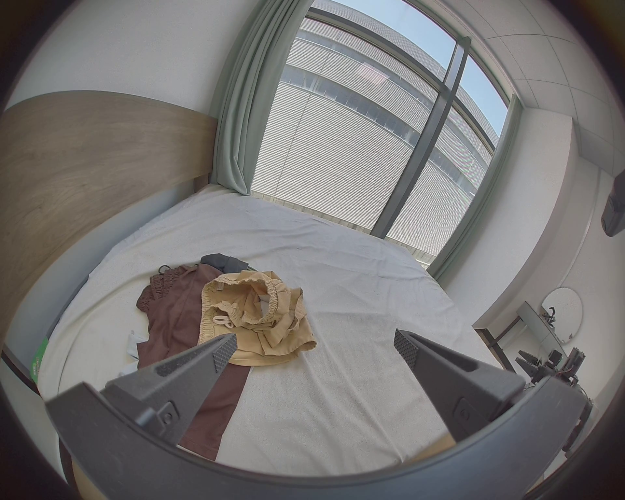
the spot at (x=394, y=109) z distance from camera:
107.8 centimetres
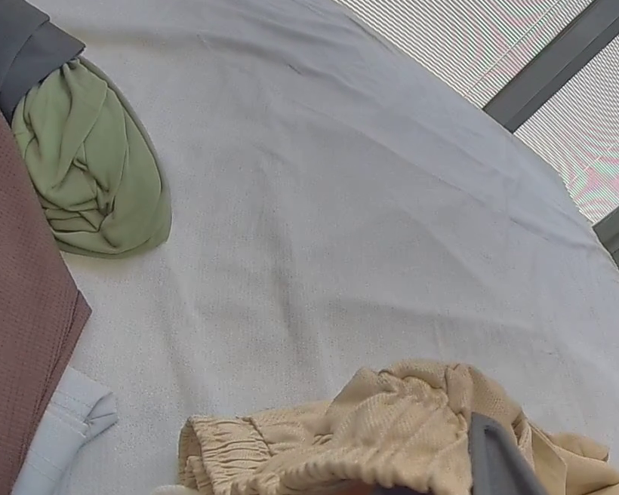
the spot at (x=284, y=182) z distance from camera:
38.1 centimetres
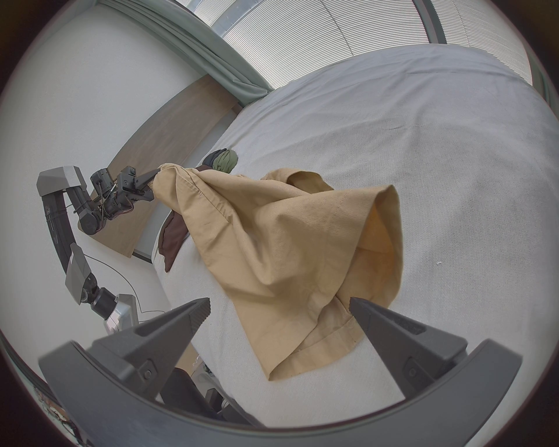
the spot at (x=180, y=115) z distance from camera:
80.4 centimetres
